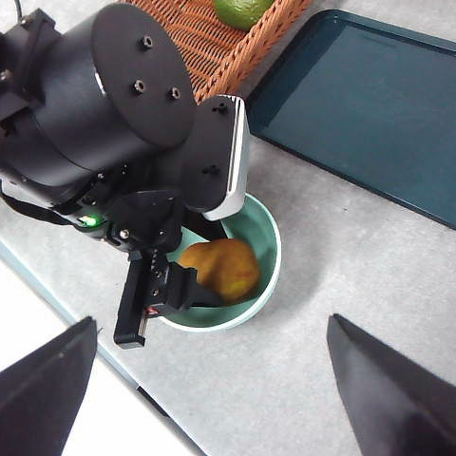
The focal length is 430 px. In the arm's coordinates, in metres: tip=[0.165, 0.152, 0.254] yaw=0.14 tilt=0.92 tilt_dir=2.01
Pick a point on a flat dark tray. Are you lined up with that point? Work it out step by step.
Flat dark tray: pixel (394, 105)
Spot straight below the gripper: (323, 407)
Gap right in the image ≈ 0.094 m
Gap up in the image ≈ 0.249 m
Image right, in the arm's axes = (cos(yaw), sin(yaw)) = (cos(0.14), sin(0.14)) = (0.990, 0.140)
Image up, in the arm's axes = (-sin(yaw), cos(yaw)) = (-0.140, 0.990)
Move = gap right × image right + gap up × image up = 0.094 × (0.990, 0.140) + 0.249 × (-0.140, 0.990) = (0.058, 0.260) m
Goal = tip + move = (0.165, 0.152) + (0.058, 0.260) = (0.223, 0.412) m
Length of the move = √(0.058² + 0.260²) = 0.266 m
Lined up (within 0.02 m)? 0.266 ≥ 0.02, so no
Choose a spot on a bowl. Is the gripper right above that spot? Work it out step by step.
Bowl: pixel (271, 238)
Spot straight below the gripper: (323, 407)
Gap right in the image ≈ -0.020 m
Gap up in the image ≈ 0.118 m
Image right, in the arm's axes = (cos(yaw), sin(yaw)) = (cos(0.14), sin(0.14)) = (0.990, 0.140)
Image up, in the arm's axes = (-sin(yaw), cos(yaw)) = (-0.140, 0.990)
Move = gap right × image right + gap up × image up = -0.020 × (0.990, 0.140) + 0.118 × (-0.140, 0.990) = (-0.036, 0.114) m
Goal = tip + move = (0.165, 0.152) + (-0.036, 0.114) = (0.129, 0.266) m
Length of the move = √((-0.036)² + 0.114²) = 0.120 m
Lined up (within 0.02 m)? 0.120 ≥ 0.02, so no
